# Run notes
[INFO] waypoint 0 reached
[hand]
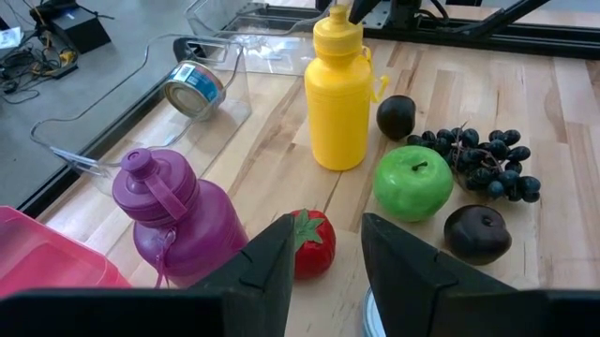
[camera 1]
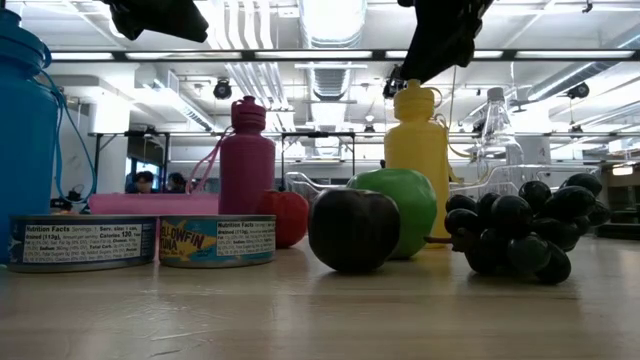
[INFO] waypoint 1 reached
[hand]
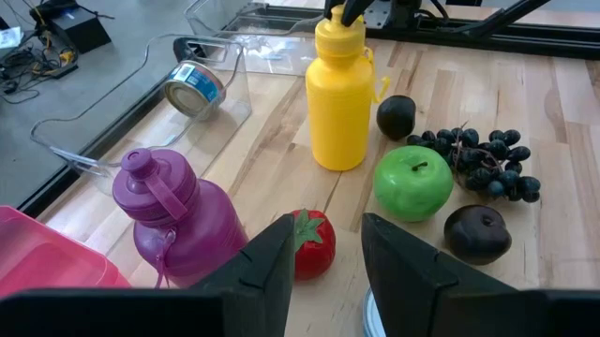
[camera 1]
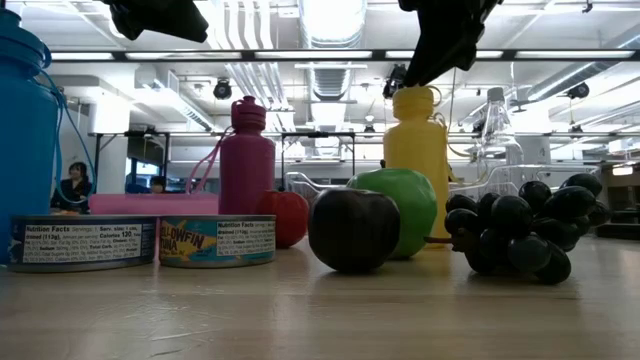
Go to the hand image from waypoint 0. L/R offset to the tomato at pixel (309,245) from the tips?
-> 4 millimetres left
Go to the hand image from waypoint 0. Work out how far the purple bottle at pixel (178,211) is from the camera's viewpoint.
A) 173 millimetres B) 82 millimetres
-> A)
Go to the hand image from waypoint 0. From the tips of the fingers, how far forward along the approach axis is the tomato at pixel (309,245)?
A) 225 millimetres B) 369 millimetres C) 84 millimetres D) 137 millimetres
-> D)
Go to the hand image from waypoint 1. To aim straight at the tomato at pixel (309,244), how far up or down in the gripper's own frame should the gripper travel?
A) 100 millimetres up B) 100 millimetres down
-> B)
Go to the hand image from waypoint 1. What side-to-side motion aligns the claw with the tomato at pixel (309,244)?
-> 4 millimetres left
